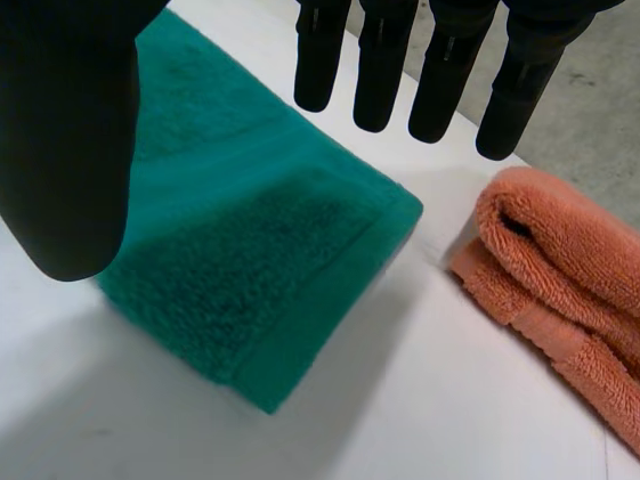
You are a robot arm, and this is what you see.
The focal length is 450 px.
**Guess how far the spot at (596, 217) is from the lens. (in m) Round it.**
roughly 0.21 meters

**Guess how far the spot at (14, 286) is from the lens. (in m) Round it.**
roughly 0.12 meters

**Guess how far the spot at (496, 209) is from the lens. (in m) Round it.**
roughly 0.22 meters

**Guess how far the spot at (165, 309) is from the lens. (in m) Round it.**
roughly 0.14 meters

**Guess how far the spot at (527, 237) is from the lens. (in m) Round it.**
roughly 0.22 meters

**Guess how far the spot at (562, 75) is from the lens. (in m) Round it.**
roughly 0.53 meters

